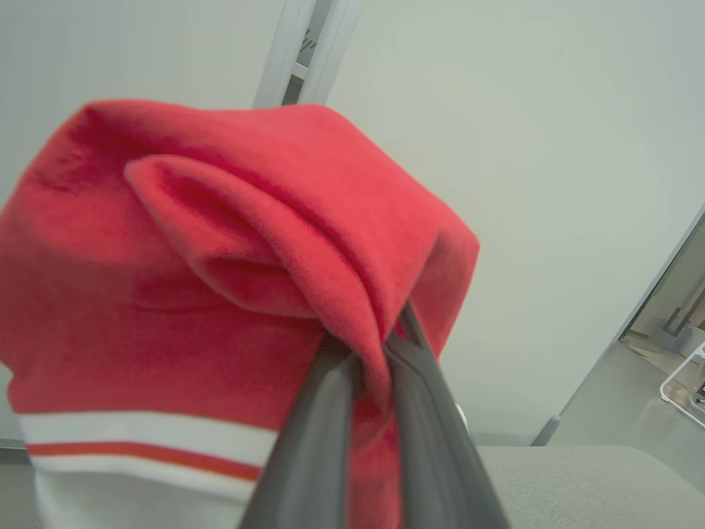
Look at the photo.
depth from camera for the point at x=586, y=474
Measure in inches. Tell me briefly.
21.9 inches, roughly.
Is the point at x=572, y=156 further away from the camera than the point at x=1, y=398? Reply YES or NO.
YES
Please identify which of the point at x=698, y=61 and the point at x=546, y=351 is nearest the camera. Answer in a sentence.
The point at x=698, y=61 is closer.
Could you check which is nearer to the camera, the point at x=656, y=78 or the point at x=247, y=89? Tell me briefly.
Closer: the point at x=247, y=89
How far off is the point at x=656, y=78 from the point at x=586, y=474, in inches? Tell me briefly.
~28.9 inches
